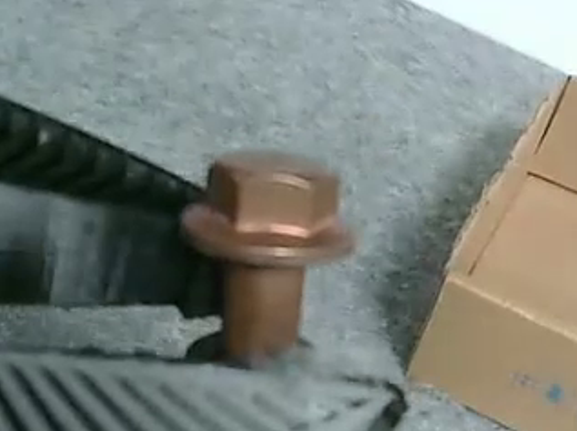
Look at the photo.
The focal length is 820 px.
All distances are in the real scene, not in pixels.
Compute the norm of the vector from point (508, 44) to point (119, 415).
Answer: 0.449 m.
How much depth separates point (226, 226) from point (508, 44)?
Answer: 0.397 m.
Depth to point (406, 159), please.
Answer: 0.395 m.
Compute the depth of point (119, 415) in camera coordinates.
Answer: 0.078 m.
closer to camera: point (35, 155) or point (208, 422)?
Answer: Point (208, 422).
